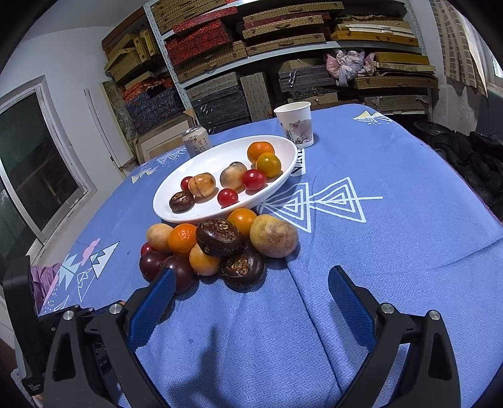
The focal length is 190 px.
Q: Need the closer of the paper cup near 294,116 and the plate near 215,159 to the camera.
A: The paper cup.
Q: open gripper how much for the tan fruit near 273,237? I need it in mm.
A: 44 mm.
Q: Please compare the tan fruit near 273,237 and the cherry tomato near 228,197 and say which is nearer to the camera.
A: The tan fruit.
